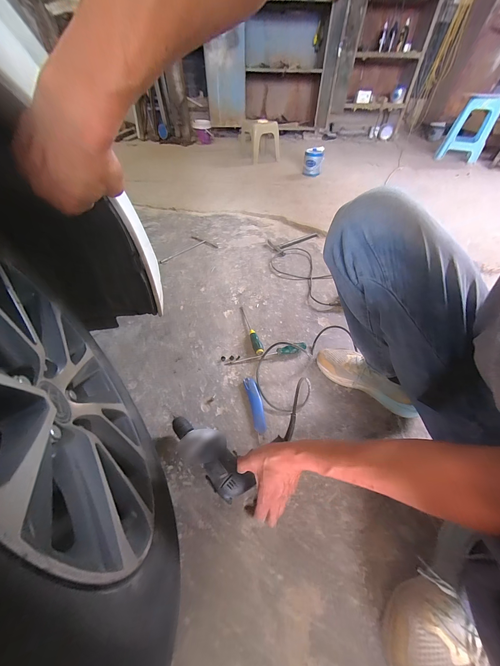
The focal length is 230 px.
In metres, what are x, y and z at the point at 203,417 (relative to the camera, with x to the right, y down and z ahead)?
(-0.124, 0.224, 0.599)

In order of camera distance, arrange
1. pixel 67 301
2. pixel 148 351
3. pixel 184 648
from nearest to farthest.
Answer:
pixel 184 648, pixel 67 301, pixel 148 351

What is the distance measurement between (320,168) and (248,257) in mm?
1465

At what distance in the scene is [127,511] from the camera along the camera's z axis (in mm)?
278

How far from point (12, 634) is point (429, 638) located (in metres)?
0.53

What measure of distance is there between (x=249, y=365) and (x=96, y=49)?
2.096 feet

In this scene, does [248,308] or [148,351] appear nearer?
[148,351]

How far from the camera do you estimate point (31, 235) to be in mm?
390

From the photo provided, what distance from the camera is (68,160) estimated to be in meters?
0.23

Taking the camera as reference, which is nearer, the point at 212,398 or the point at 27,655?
the point at 27,655

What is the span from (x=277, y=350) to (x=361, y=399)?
27.9 centimetres

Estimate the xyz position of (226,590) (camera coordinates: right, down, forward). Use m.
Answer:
(-0.042, 0.454, 0.398)

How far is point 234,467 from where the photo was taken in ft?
1.53

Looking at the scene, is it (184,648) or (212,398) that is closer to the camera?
(184,648)

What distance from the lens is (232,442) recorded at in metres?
0.56

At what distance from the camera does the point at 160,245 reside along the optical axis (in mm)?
1249

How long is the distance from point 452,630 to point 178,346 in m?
0.79

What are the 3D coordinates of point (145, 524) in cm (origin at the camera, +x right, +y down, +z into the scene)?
(-13.9, 25.7, 30.4)

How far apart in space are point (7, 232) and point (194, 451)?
1.808ft

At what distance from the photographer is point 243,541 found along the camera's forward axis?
438 mm

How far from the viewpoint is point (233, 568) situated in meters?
0.42

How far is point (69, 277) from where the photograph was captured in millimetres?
472

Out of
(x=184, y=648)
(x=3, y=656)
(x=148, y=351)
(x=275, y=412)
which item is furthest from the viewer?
(x=148, y=351)
